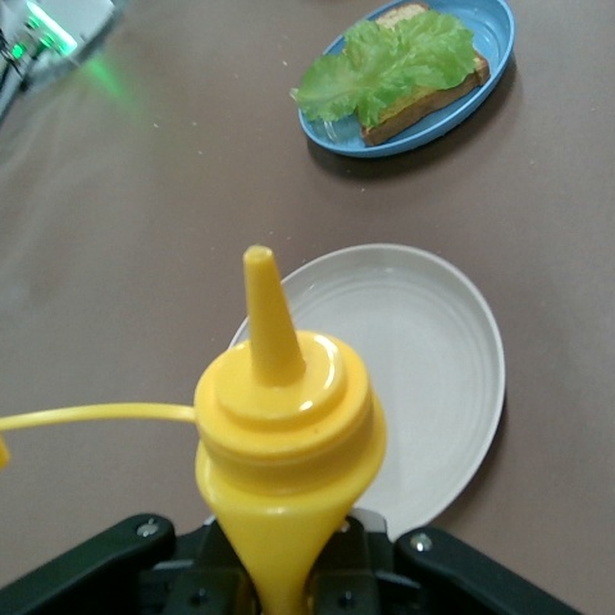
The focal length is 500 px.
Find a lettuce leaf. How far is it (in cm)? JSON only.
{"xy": [427, 51], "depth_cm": 40.2}
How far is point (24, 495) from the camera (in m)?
0.419
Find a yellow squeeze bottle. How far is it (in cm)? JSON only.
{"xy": [287, 415], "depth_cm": 10.2}
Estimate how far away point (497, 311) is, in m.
0.314
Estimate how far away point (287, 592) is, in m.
0.105
